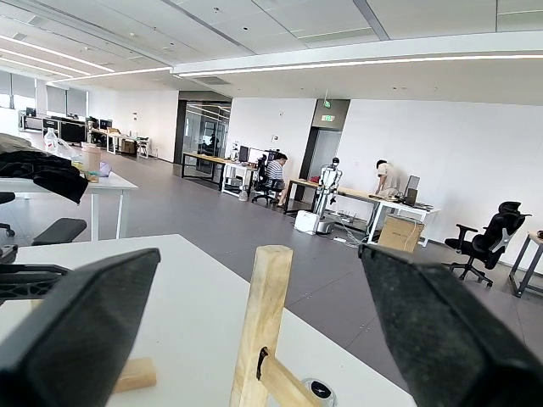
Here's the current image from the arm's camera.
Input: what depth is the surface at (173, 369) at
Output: 13.9 inches
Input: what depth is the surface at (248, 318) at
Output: 9.2 inches
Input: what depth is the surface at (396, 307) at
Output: 2.9 inches
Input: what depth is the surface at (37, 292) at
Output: 9.8 inches
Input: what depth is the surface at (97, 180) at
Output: 52.3 inches
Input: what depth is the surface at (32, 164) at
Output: 41.2 inches
